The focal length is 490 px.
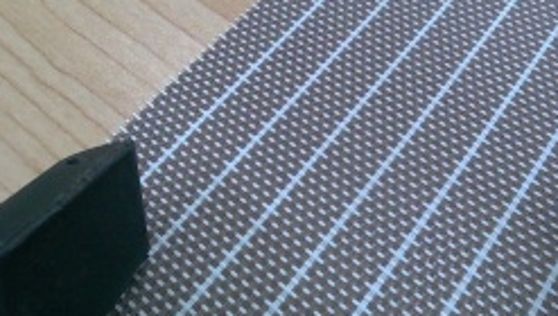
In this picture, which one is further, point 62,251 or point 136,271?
point 136,271

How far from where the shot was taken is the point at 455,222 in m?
0.094

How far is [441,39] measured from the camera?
0.112 meters

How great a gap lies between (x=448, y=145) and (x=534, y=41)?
36mm

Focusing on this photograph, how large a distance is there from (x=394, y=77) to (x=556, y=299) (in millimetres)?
56

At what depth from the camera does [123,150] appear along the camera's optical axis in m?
0.081

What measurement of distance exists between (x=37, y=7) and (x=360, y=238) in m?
0.100

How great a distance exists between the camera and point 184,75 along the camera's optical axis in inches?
4.58

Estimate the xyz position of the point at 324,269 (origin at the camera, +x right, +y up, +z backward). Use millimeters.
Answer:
(9, -21, -94)

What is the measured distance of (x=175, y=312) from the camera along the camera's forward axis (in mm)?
95

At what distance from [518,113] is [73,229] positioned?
8.8 cm

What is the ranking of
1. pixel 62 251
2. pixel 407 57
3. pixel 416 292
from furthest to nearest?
pixel 407 57, pixel 416 292, pixel 62 251

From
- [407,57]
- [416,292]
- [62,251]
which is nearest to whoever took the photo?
[62,251]

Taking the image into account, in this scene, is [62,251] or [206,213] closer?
[62,251]

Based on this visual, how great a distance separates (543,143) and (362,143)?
0.127 ft

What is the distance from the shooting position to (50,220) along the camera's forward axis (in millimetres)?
65

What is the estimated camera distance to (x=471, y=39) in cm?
11.1

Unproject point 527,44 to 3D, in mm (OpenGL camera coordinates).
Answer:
(59, 27, -109)

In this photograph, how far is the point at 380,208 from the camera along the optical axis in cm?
9.8

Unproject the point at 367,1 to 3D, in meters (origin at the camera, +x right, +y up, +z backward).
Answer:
(0.022, 0.039, -0.119)

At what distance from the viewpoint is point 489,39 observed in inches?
4.35

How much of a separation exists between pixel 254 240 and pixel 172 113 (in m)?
0.035

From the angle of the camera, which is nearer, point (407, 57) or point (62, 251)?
point (62, 251)
